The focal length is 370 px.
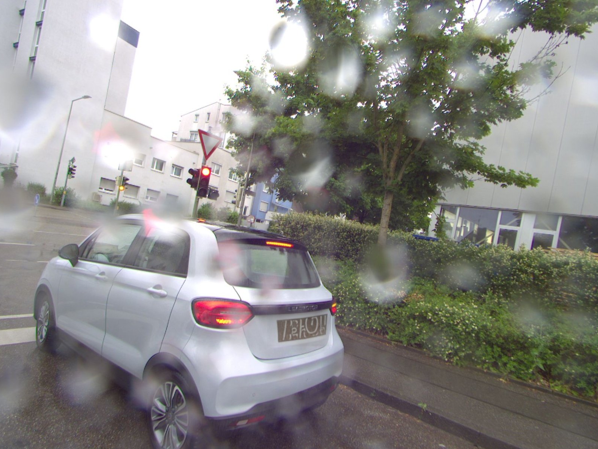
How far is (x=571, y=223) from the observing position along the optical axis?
556 inches

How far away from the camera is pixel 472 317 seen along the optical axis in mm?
5529

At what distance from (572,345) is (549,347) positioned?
0.29 m

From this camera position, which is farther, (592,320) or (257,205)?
(257,205)

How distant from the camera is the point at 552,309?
21.5ft

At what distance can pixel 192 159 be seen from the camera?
43.4m

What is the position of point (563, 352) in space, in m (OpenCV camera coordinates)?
(3.45, 1.61, 4.96)

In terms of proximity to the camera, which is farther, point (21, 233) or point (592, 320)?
point (21, 233)

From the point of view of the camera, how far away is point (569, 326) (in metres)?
5.52

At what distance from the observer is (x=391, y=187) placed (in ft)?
26.6

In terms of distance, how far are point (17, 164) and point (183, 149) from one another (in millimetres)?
17014

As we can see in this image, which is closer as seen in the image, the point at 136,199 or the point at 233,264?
the point at 233,264

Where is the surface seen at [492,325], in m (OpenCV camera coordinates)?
(2.74, 1.38, 5.35)

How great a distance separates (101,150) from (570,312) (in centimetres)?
3681

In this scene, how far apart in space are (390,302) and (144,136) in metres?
37.0

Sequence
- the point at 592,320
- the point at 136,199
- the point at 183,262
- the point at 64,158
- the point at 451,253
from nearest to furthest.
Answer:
1. the point at 183,262
2. the point at 592,320
3. the point at 451,253
4. the point at 64,158
5. the point at 136,199

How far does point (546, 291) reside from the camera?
6.42 m

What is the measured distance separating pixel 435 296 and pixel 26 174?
108 feet

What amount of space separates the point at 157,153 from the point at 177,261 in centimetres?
3947

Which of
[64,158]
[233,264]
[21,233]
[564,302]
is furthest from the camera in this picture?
[64,158]

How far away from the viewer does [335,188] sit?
49.5ft

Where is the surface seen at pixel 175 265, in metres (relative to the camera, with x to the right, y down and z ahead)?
(-1.09, 0.35, 3.20)

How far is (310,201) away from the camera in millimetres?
17779
